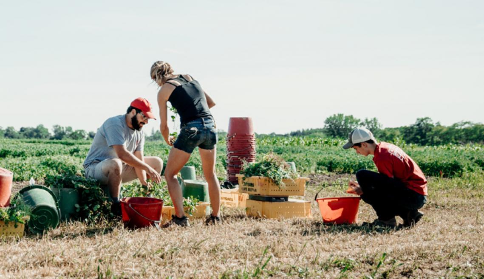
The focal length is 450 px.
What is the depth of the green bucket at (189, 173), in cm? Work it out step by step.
Edges: (180, 172), (195, 172)
Real size ≈ 25.8 cm
Apparent size = 195 − 180 = 15 px
Depth = focal length × real size / apparent size = 450 × 25.8 / 15 = 774.0 cm
